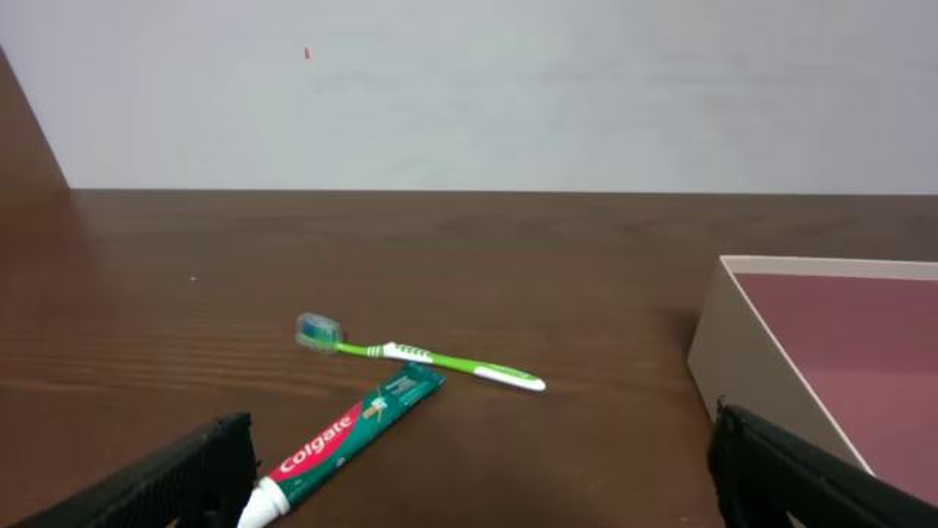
Am I, at my fingertips, closer than 9 cm to the toothpaste at (x=352, y=431)? No.
